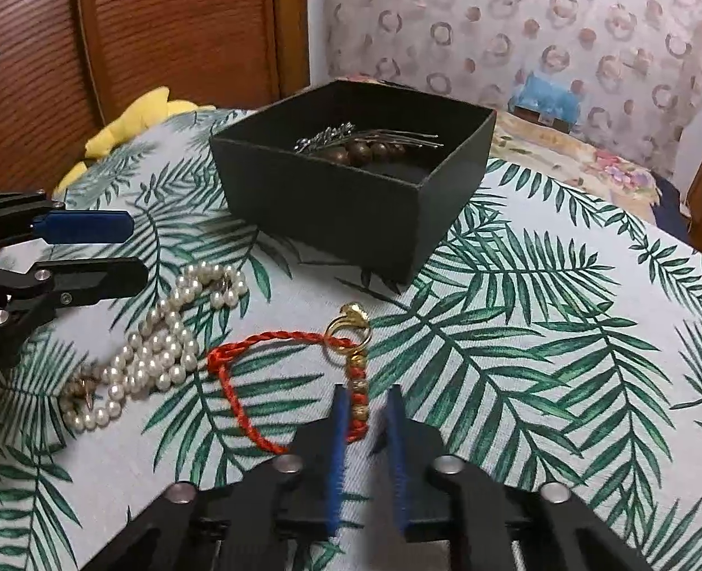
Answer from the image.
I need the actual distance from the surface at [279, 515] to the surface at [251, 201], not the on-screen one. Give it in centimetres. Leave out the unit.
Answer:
16.6
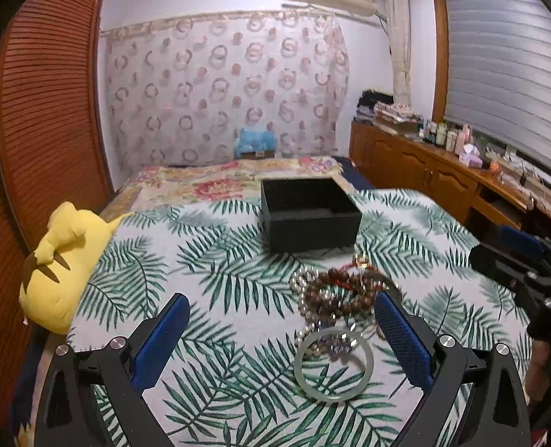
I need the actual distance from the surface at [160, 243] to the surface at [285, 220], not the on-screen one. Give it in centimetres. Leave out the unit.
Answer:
20.0
